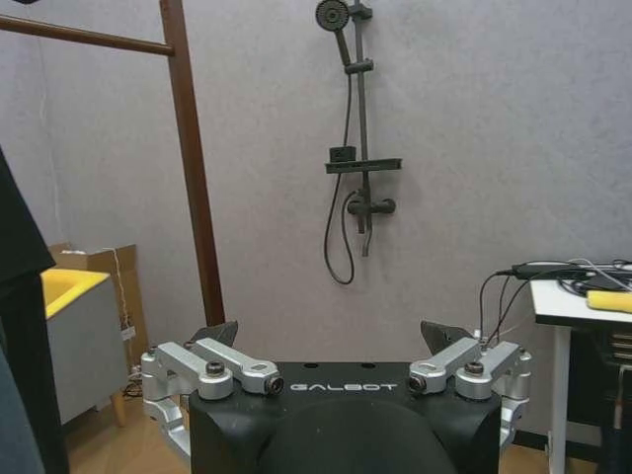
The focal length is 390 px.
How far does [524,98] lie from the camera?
1.262 meters

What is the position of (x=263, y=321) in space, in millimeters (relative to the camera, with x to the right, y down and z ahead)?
(-241, 407, 1920)

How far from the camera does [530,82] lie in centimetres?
124.7

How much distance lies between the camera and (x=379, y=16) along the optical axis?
4.612 feet

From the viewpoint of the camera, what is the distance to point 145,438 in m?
1.691

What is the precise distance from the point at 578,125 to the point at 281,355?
60.32 inches

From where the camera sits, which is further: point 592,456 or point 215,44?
point 215,44

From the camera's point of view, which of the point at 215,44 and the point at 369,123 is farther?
the point at 215,44

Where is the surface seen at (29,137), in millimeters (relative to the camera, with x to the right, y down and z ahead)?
(-1707, -616, 2306)

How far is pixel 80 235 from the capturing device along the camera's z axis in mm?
2475

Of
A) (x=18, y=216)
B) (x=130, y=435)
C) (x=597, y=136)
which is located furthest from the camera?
(x=130, y=435)

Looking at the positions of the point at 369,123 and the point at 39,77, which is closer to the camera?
the point at 369,123

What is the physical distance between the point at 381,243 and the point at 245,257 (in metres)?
0.687

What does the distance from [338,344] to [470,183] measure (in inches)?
35.37

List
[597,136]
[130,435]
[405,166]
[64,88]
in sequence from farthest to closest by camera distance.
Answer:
[64,88] > [130,435] > [405,166] > [597,136]

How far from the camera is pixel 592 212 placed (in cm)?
124.4

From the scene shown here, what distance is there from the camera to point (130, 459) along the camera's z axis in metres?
1.579

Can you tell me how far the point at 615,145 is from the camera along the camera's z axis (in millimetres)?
1185

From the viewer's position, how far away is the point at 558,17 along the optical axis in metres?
1.182

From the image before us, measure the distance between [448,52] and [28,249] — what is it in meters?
1.362

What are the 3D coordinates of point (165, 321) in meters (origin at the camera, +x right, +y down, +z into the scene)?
(-0.870, 0.487, 2.288)

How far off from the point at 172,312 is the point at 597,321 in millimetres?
2024

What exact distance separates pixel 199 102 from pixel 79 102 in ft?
3.117
